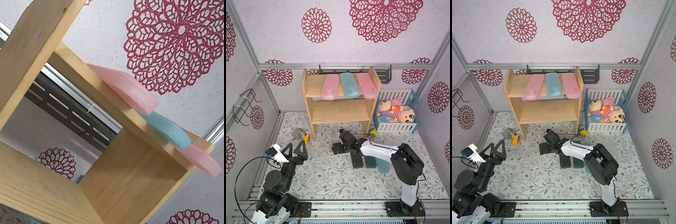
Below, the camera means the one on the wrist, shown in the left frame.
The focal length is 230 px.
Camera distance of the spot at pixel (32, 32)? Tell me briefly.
Around 12.6 in.
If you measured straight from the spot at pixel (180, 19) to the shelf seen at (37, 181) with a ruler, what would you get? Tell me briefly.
Roughly 23.8 in in a straight line.
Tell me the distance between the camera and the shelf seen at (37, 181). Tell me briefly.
I'd say 18.0 in.
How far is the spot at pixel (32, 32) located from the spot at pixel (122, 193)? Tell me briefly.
About 16.0 in.
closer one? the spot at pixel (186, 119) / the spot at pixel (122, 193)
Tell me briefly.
Pretty sure it's the spot at pixel (122, 193).
